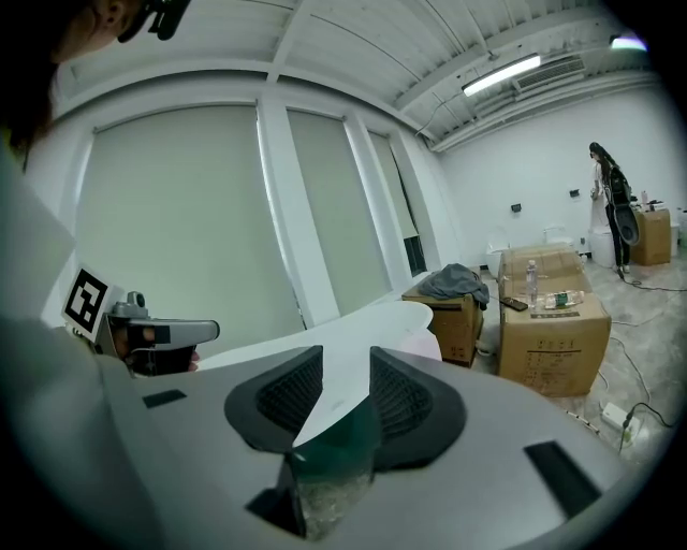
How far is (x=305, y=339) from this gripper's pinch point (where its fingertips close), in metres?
0.905

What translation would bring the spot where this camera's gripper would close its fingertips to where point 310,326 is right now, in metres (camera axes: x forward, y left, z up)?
(0.945, 0.230, -0.318)

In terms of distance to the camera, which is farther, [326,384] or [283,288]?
[283,288]

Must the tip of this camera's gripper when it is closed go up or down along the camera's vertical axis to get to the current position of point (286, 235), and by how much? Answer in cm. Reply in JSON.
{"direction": "up", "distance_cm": 27.7}

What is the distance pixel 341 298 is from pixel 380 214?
0.910 meters

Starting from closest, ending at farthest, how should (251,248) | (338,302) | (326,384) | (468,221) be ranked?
(326,384) < (251,248) < (338,302) < (468,221)

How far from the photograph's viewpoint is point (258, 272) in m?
1.005

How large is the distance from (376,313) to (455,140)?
324.3 centimetres

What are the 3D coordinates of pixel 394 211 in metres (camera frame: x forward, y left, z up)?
(1.512, -0.478, 0.590)

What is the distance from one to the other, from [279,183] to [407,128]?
8.384 feet

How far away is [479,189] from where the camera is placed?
2.265 metres

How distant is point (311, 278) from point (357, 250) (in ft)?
1.954

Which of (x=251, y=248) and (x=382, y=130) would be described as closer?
(x=251, y=248)

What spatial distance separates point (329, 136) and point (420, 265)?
6.474ft

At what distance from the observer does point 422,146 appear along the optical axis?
7.416 ft

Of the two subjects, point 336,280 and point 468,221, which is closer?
point 336,280

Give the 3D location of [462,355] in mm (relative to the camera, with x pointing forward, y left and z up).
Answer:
(846, -746, -540)

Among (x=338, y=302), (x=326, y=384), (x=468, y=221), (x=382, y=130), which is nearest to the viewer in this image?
(x=326, y=384)

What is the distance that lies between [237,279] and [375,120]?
7.857 ft

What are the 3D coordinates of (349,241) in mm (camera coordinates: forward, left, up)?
(1420, -31, 264)

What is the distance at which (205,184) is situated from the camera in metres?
0.828

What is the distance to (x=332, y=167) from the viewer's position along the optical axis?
139.3 cm

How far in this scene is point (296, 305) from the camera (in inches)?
44.49

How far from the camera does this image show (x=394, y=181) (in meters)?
1.966

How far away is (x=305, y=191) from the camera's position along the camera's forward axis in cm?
104.6

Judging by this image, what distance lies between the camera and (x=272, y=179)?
3.192ft

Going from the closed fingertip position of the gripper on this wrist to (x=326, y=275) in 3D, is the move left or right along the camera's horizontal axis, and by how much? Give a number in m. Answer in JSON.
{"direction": "left", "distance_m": 0.121}
